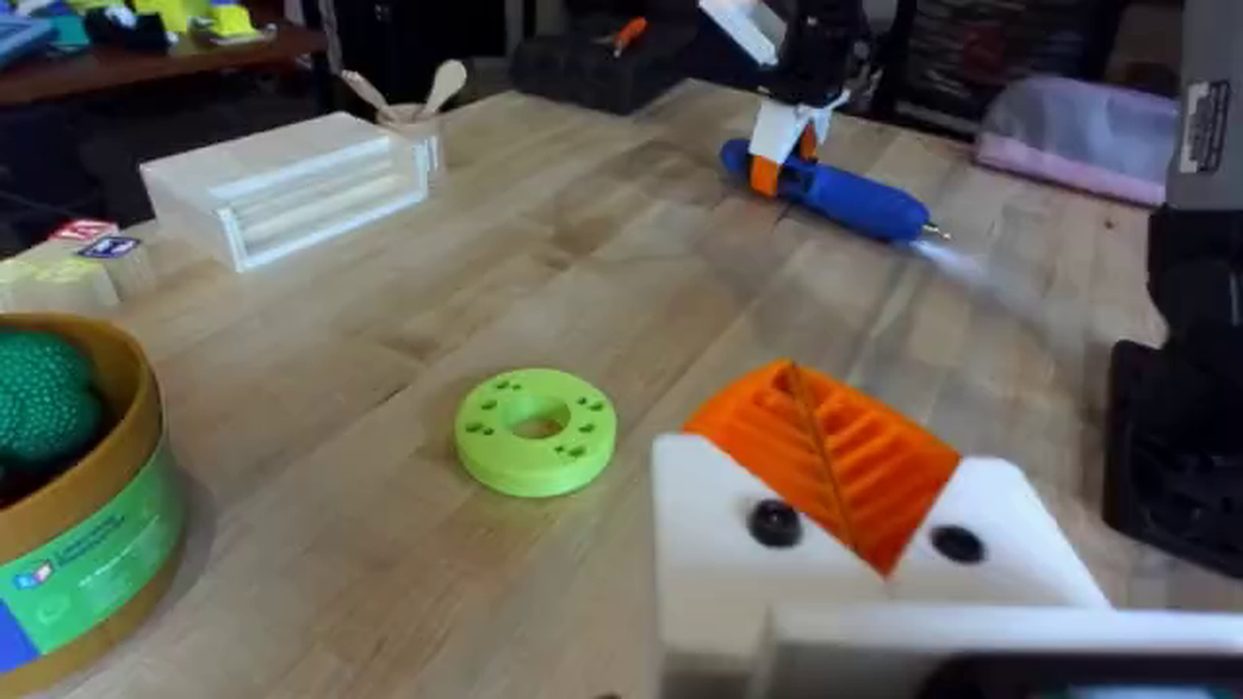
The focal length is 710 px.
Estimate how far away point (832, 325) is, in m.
0.53
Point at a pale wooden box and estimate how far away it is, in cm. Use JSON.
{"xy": [257, 195], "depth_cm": 55.0}
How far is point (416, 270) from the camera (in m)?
0.56
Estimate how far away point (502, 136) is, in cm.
80.1
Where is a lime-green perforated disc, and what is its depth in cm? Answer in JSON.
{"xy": [537, 418], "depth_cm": 41.5}
